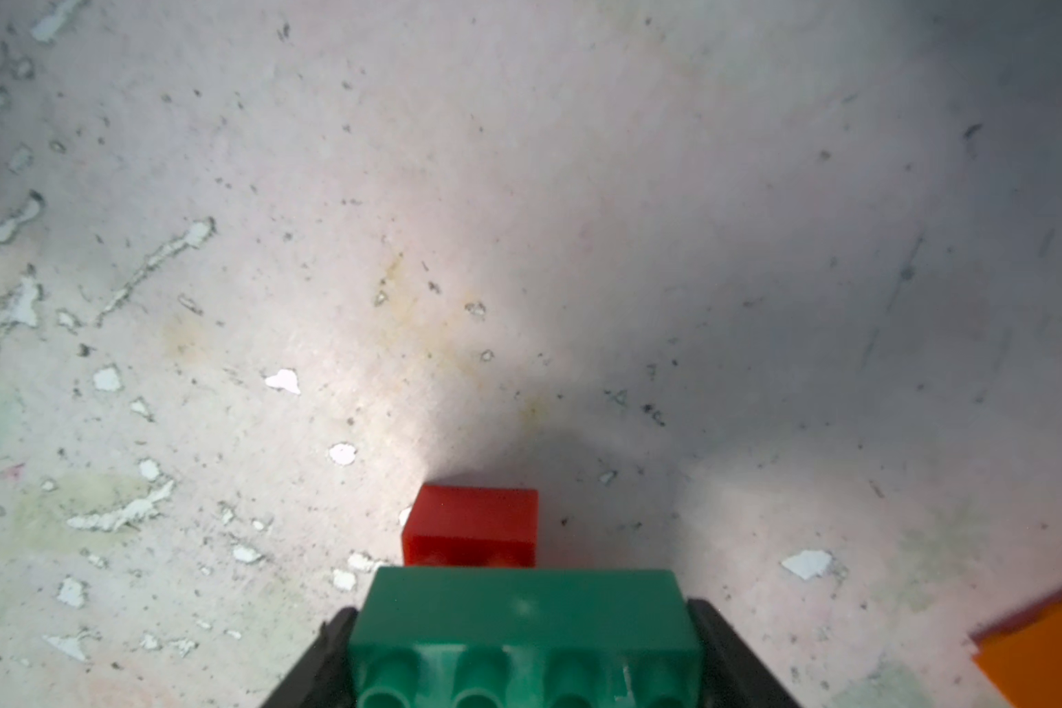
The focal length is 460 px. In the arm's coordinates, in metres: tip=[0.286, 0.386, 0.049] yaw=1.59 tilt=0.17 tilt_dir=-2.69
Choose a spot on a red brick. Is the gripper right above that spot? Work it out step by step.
Red brick: pixel (473, 524)
Spot straight below the gripper: (514, 620)
Gap right in the picture ~ -0.011 m
Gap up in the picture ~ 0.006 m
Picture right, in the arm's axes = (cos(yaw), sin(yaw)) = (cos(1.59), sin(1.59)) = (-0.019, 1.000)
Picture up, in the arm's axes = (-sin(yaw), cos(yaw)) = (-1.000, -0.019)
Move = gap right * picture right + gap up * picture up = -0.011 * (-0.019, 1.000) + 0.006 * (-1.000, -0.019) = (-0.006, -0.011) m
Target = tip + move = (0.286, 0.386) + (-0.006, -0.011) = (0.280, 0.375) m
Distance to move = sqrt((-0.006)**2 + (-0.011)**2) = 0.013 m
Lined up (within 0.02 m)? 0.013 < 0.02, so yes
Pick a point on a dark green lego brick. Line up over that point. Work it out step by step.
Dark green lego brick: pixel (525, 645)
Spot straight below the gripper: (514, 620)
Gap right in the picture ~ 0.003 m
Gap up in the picture ~ 0.012 m, ignoring height (the point only appears below the landing spot because of the viewpoint)
Picture right, in the arm's axes = (cos(yaw), sin(yaw)) = (cos(1.59), sin(1.59)) = (-0.019, 1.000)
Picture up, in the arm's axes = (-sin(yaw), cos(yaw)) = (-1.000, -0.019)
Move = gap right * picture right + gap up * picture up = 0.003 * (-0.019, 1.000) + 0.012 * (-1.000, -0.019) = (-0.012, 0.003) m
Target = tip + move = (0.286, 0.386) + (-0.012, 0.003) = (0.274, 0.389) m
Distance to move = sqrt((-0.012)**2 + 0.003**2) = 0.012 m
Lined up before moving (within 0.02 m)? 0.012 < 0.02, so yes
